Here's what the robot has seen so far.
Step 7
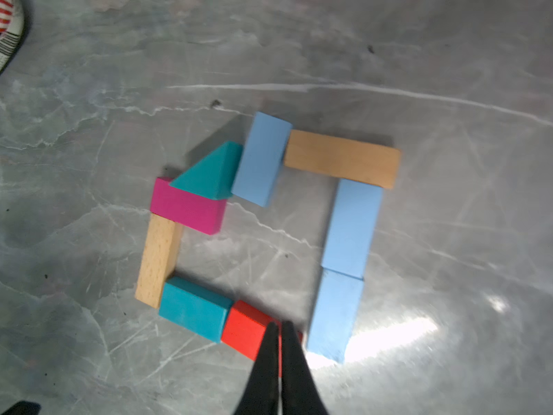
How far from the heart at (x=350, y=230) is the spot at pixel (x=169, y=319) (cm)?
15.9
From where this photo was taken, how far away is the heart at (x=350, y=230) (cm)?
15.9
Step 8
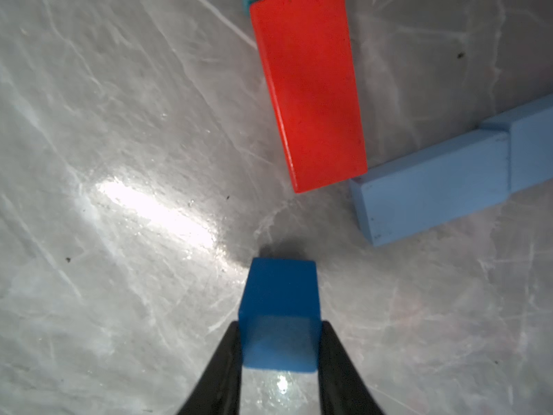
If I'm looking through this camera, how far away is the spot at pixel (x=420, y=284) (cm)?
13.2
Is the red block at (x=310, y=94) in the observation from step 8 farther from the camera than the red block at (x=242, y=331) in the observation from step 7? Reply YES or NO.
NO.
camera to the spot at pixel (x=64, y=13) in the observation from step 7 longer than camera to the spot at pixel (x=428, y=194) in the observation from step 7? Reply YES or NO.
YES.
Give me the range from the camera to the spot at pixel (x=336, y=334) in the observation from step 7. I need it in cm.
16.7
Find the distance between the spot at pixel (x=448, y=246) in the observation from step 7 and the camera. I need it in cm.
16.2
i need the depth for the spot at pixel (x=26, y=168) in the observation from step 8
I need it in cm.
9.1
